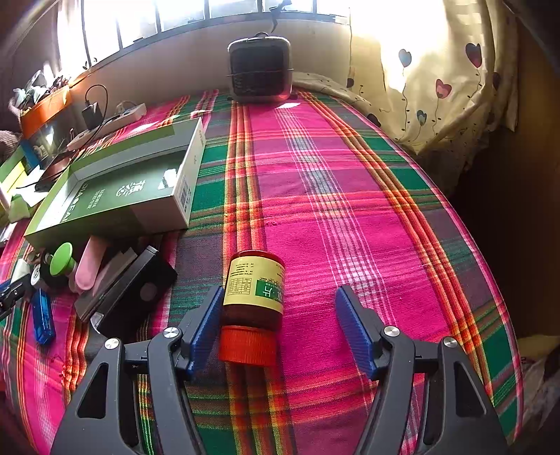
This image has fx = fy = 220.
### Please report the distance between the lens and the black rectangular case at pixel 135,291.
It's about 10.3 centimetres away.

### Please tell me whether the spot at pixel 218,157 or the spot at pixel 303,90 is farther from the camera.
The more distant is the spot at pixel 303,90.

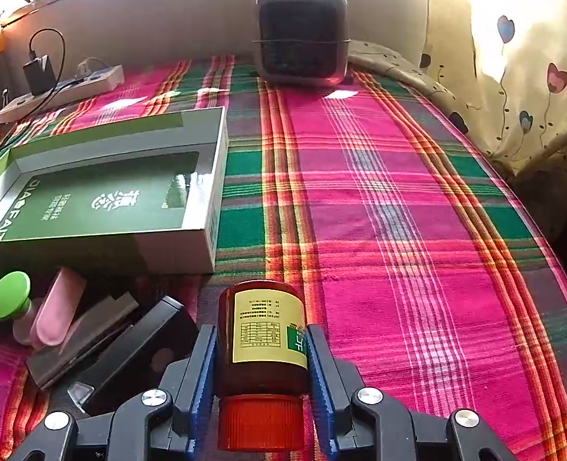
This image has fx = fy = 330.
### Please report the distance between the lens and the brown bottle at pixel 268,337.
It's about 9.7 centimetres away.

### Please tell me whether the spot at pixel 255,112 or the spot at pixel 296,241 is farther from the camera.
The more distant is the spot at pixel 255,112.

